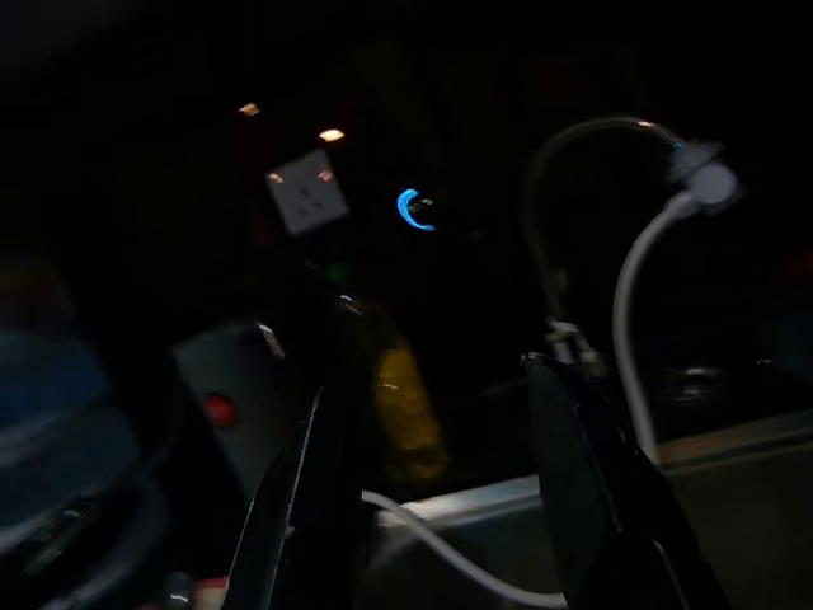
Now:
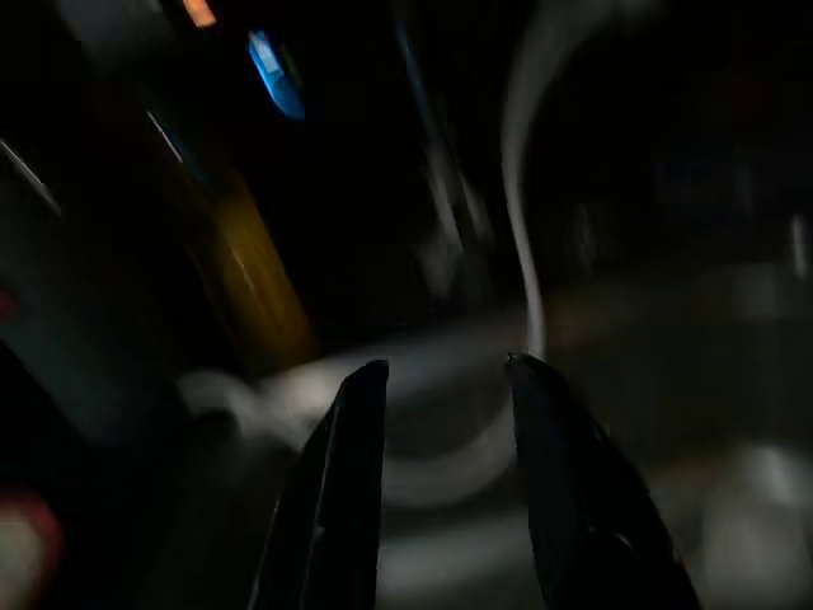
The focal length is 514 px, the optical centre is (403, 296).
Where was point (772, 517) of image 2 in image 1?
out of view
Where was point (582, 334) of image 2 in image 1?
[701, 472]
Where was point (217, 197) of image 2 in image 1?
[385, 341]
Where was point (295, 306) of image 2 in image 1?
[441, 429]
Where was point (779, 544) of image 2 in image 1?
out of view
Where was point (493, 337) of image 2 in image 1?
hidden
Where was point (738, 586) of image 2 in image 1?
out of view
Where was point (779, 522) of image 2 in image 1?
out of view
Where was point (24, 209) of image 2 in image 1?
[256, 352]
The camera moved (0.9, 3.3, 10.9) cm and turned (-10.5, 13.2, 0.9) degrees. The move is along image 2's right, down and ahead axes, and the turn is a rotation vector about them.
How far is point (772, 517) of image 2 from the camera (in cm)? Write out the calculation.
Match in image 1: out of view, so can't triangulate
Depth ≈ 37.8 cm
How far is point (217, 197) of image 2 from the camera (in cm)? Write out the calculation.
Match in image 1: (385, 341)
Lens distortion: small
Without the rotation = (385, 341) rotated by (10.5, -13.2, -0.9) degrees = (263, 247)
Disparity in y = 247 - 197 = 50 px
Pixels from centre = 247 - 296 = -49 px
Depth = (focal length × move down - pixels from centre × move ahead) / disparity = (514 × 3.3 - (-49) × 10.9) / 50 = (1696.2 - (-534.1)) / 50 = 2230.3 / 50 = 44.6 cm
